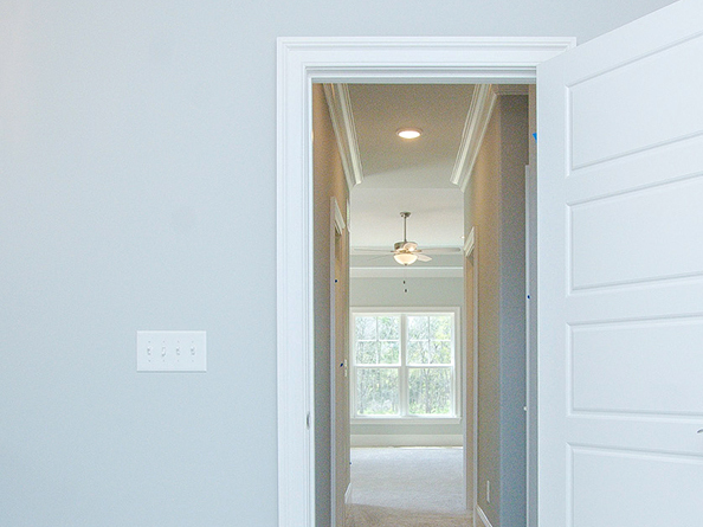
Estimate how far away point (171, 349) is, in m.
2.38
